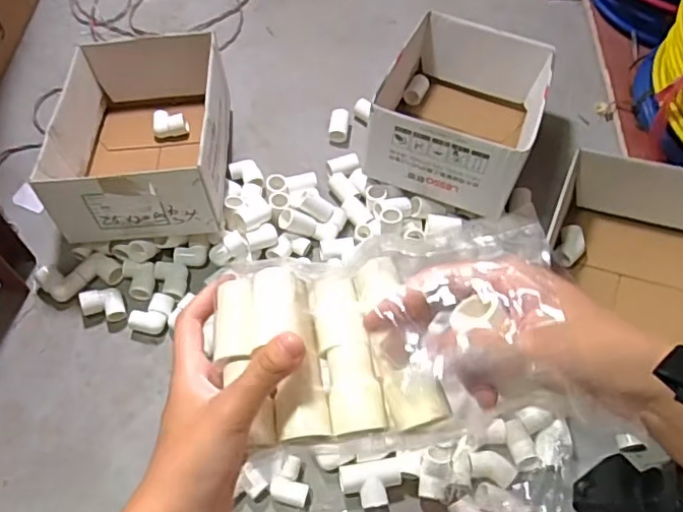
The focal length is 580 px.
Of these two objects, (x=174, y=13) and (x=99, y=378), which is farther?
(x=174, y=13)

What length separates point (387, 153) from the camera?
834 millimetres

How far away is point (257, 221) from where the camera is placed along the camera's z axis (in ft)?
2.712

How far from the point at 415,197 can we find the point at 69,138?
1.670 feet

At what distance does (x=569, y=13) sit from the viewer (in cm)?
114.5

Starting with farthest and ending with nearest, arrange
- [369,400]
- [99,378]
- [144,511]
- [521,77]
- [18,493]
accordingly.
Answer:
[521,77] > [99,378] > [18,493] > [369,400] > [144,511]

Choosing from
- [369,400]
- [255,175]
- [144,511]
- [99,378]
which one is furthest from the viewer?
[255,175]

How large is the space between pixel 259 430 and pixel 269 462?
16.79 inches

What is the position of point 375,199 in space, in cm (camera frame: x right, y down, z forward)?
(5.1, -8.5, 87.6)

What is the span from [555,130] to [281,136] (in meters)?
0.470

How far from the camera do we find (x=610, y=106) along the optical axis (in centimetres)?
104.8

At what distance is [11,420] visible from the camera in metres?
0.717

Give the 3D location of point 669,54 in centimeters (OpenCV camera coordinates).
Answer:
(50.8, -31.3, 92.7)

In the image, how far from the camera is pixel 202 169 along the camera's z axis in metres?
0.710

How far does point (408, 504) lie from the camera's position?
717 millimetres

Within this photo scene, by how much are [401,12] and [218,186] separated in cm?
58.6

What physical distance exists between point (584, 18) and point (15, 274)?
1115mm

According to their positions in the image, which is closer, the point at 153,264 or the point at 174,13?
the point at 153,264

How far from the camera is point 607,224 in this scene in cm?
91.5

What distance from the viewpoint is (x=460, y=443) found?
2.337 ft

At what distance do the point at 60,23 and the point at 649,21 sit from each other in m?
1.078

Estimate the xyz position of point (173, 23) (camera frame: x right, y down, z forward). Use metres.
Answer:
(-0.319, -0.440, 1.083)

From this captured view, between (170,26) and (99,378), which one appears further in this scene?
(170,26)
